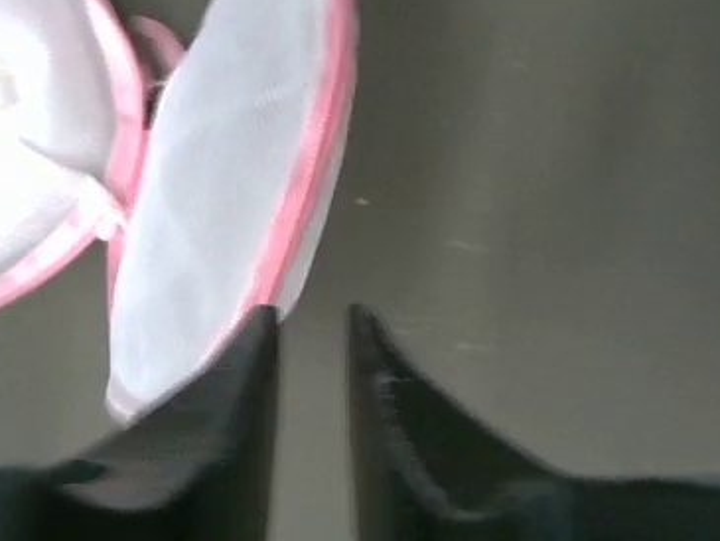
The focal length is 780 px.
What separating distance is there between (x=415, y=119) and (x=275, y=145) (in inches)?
5.10

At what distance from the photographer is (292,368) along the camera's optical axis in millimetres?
325

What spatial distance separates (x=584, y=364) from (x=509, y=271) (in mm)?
44

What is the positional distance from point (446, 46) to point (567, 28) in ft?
0.15

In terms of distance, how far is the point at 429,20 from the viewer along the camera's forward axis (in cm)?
29.8

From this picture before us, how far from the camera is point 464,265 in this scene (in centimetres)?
30.3

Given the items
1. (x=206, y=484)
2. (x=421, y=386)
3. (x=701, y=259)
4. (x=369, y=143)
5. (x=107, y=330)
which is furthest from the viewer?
(x=107, y=330)

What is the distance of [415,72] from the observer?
11.87 inches

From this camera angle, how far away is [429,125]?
30.2 cm

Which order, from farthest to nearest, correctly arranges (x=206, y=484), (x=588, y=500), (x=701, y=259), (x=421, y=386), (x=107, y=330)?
1. (x=107, y=330)
2. (x=701, y=259)
3. (x=421, y=386)
4. (x=206, y=484)
5. (x=588, y=500)

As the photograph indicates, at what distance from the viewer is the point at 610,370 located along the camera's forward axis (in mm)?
292

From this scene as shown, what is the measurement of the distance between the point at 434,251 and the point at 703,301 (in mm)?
98

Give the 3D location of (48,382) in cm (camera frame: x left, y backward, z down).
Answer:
(14.5, -35.8, 5.2)

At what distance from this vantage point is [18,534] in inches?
1.25

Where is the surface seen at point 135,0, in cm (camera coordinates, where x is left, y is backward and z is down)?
(10.0, -33.1, -11.9)

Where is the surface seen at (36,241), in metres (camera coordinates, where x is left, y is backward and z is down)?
(0.128, -0.301, -0.011)

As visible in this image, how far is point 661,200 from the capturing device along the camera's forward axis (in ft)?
0.92

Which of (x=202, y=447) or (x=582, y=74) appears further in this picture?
(x=582, y=74)

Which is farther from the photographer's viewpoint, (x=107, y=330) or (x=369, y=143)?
(x=107, y=330)

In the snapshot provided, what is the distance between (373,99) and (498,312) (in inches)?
3.82

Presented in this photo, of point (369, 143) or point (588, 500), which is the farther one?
point (369, 143)

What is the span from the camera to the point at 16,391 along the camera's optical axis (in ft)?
1.19
